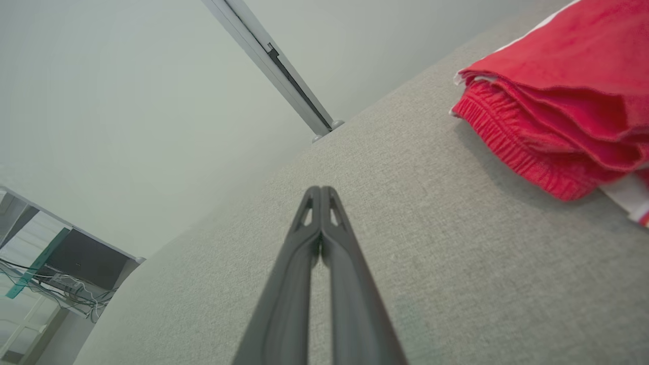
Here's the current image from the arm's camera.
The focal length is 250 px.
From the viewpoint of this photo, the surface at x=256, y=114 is 670 mm away.
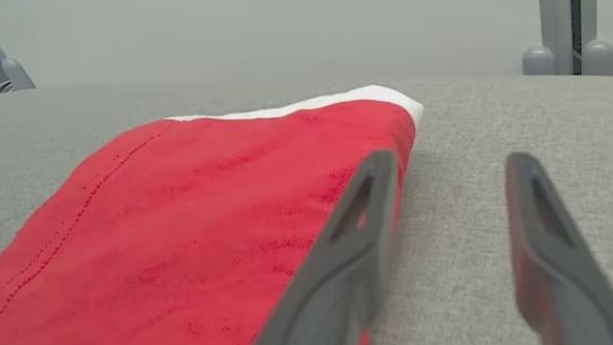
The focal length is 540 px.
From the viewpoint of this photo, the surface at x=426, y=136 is 301 mm away.
